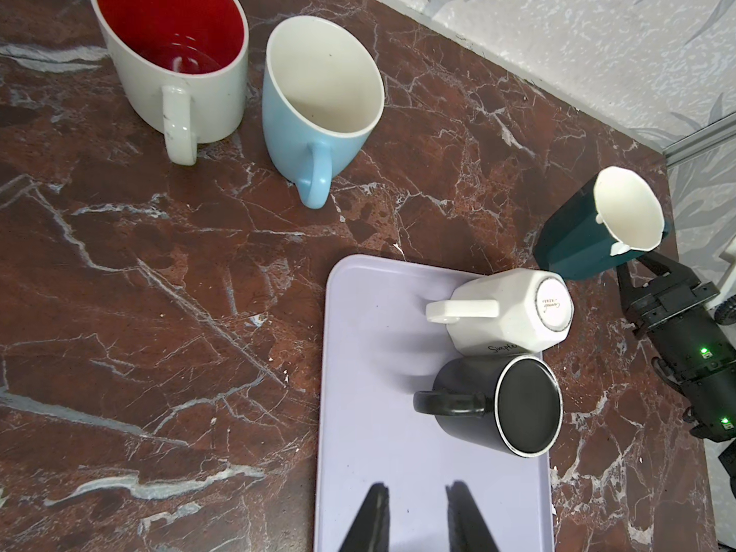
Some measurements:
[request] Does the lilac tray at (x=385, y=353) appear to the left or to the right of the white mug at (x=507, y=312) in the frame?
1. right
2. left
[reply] 2
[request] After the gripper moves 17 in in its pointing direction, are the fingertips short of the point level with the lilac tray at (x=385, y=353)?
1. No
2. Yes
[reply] 1
